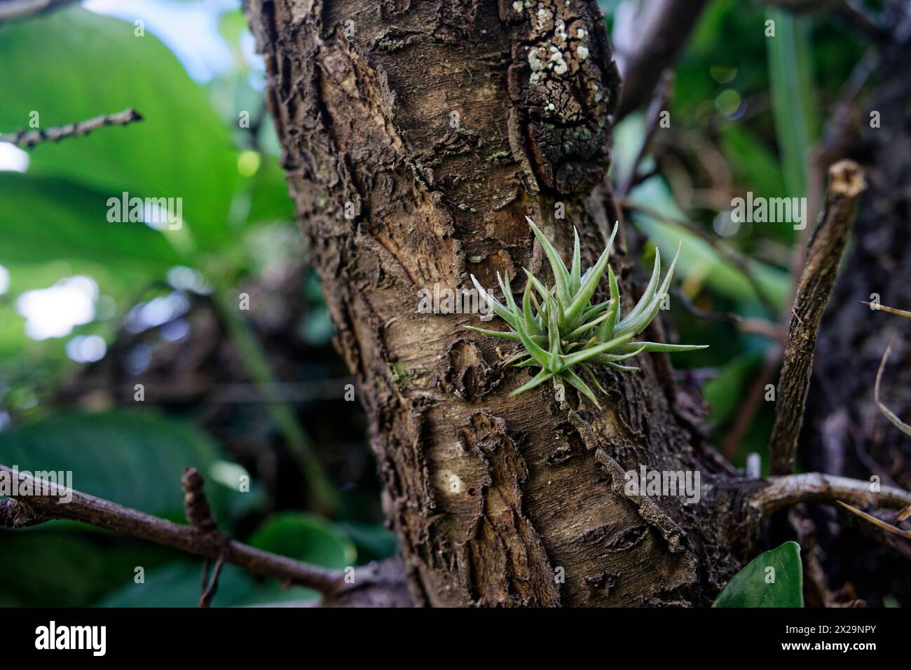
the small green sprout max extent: 72 mm
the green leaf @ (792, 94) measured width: 28 mm
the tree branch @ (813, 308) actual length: 98 mm
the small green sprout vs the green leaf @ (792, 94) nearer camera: the small green sprout
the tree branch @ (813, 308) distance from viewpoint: 232 mm
